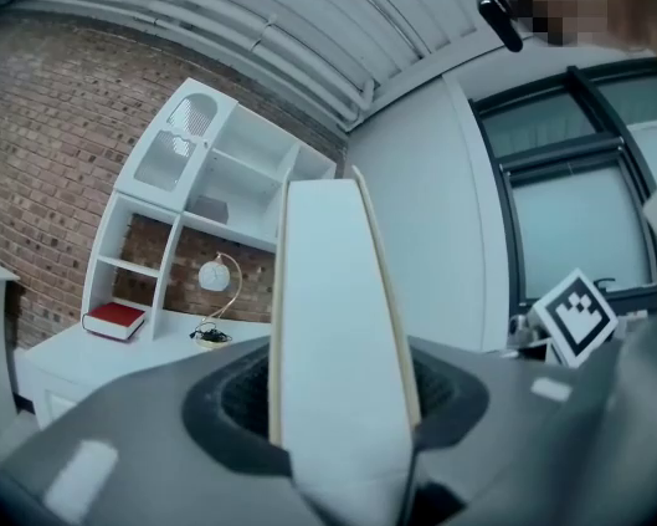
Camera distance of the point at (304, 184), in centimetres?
11.7 cm, roughly.
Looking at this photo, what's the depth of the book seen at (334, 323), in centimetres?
Close to 8.5 cm.
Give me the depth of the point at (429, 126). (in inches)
The camera is 38.3 in from the point at (429, 126).
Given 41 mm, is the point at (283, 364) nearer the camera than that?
no
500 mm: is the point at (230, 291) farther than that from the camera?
yes
